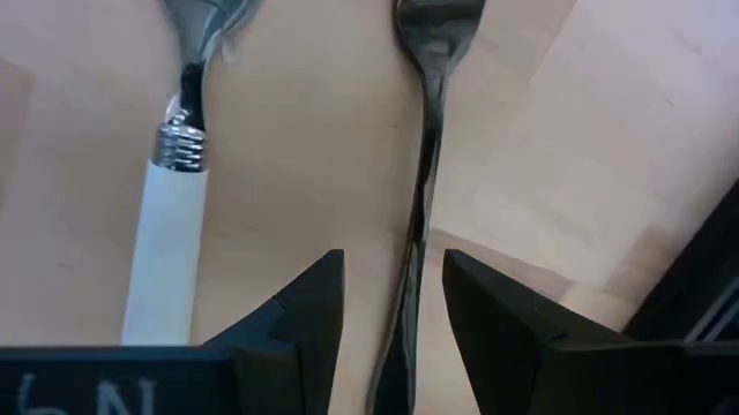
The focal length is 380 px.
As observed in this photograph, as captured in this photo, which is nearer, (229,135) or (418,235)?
(229,135)

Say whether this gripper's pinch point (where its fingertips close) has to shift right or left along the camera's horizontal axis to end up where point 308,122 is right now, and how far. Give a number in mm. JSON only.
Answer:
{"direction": "left", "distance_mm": 27}

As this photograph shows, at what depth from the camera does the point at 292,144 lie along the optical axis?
106 mm

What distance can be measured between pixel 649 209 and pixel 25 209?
0.21 meters

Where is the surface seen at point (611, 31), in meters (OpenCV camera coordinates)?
(0.078, -0.056, 0.119)

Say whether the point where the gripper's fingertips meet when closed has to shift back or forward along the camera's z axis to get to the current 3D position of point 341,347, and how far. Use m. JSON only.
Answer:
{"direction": "forward", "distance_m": 0.028}

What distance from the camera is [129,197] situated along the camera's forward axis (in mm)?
99

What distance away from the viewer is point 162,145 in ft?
0.31

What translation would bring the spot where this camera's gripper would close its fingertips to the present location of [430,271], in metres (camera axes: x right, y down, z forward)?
(0.012, 0.004, 0.026)

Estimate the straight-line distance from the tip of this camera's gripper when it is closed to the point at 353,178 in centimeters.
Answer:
3.2

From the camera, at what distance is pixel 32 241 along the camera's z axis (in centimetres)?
9.7

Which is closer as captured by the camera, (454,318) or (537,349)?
(537,349)

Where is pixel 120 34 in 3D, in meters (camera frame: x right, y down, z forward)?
(-0.057, -0.040, 0.086)

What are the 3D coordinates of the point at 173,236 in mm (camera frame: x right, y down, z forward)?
(-53, 8, 102)

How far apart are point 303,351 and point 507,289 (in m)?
0.05

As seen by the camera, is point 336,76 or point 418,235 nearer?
point 336,76

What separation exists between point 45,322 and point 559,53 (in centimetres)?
17.2

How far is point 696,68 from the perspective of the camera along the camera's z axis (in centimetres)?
13.4

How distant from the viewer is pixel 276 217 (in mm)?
112

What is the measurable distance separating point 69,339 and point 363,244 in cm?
9.0

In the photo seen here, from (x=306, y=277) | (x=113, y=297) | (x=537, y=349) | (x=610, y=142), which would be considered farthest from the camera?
(x=610, y=142)

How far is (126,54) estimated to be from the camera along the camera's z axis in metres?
0.09

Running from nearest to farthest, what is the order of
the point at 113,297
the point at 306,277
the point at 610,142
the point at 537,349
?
the point at 537,349 < the point at 306,277 < the point at 113,297 < the point at 610,142

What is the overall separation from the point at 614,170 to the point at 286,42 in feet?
0.41

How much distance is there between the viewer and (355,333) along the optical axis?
0.14 m

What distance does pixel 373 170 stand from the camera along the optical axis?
115 millimetres

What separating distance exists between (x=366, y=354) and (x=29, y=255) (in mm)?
107
